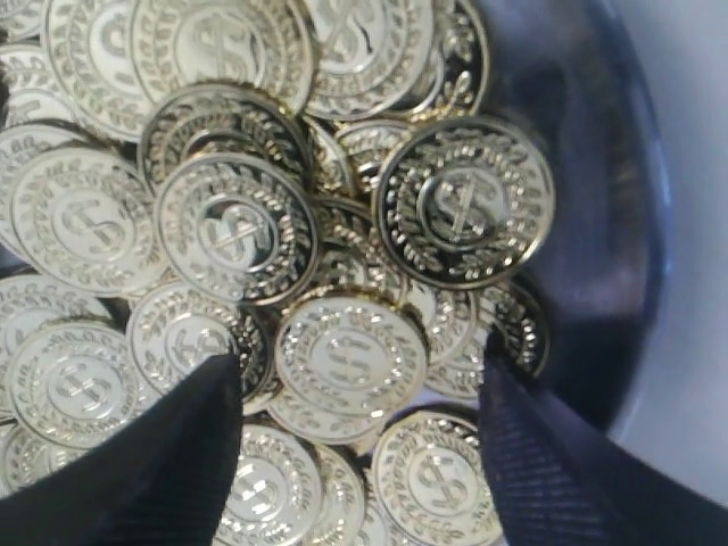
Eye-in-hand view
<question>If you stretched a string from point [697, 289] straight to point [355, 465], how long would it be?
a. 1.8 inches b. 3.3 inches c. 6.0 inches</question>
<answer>b</answer>
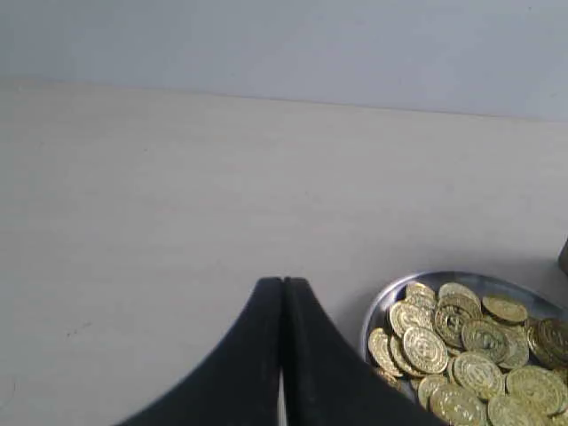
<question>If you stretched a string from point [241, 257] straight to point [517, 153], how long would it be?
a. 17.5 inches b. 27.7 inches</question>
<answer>a</answer>
